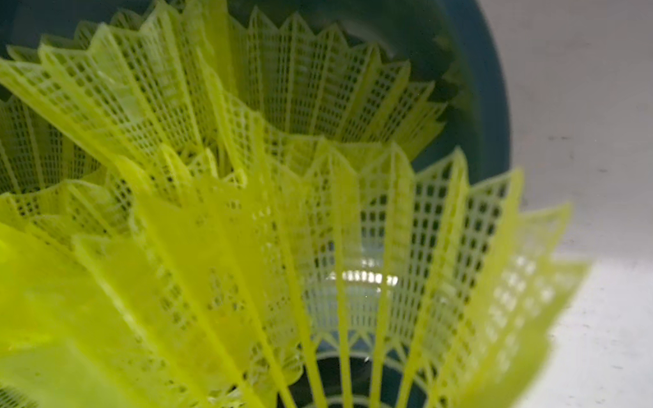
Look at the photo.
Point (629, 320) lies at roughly 145 mm from the camera.
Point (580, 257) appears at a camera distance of 143 mm.
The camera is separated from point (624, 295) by 143 mm.
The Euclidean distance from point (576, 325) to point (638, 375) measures 30 mm.
